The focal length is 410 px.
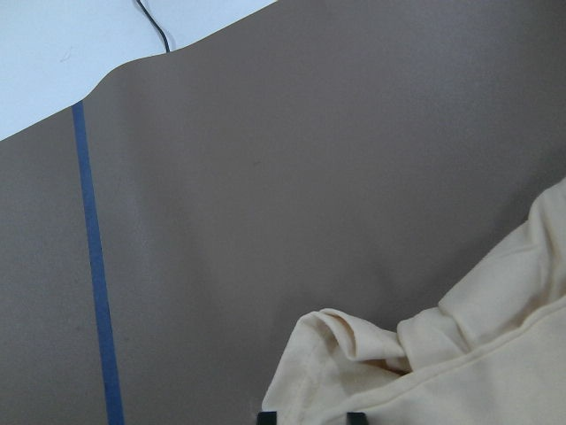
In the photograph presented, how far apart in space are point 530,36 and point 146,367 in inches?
11.37

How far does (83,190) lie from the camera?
0.292 m

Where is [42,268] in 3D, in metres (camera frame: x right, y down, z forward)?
(-0.164, 0.037, 0.280)

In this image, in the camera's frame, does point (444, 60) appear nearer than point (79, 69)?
Yes

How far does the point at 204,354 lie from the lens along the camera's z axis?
0.747 feet

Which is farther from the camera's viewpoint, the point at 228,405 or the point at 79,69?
the point at 79,69

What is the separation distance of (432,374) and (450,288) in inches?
1.97

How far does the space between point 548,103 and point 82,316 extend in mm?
297

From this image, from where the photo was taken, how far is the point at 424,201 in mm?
221

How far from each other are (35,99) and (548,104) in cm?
52.8

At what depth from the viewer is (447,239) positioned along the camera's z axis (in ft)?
0.691

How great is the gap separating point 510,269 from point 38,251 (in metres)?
0.290

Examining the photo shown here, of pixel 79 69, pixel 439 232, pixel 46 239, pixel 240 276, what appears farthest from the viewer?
pixel 79 69

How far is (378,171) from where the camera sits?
0.766 ft

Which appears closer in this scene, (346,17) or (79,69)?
(346,17)

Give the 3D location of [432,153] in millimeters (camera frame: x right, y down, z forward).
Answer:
(82, -34, 228)

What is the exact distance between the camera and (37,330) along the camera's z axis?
0.868 ft

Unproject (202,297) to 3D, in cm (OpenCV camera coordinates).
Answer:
(-4.7, 4.8, 23.9)

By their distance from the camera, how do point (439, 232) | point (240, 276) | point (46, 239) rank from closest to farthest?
1. point (439, 232)
2. point (240, 276)
3. point (46, 239)

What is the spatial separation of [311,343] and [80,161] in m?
0.221

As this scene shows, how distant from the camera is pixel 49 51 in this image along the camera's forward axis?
1.713ft

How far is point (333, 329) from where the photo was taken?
180 millimetres

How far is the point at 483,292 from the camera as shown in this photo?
0.586ft
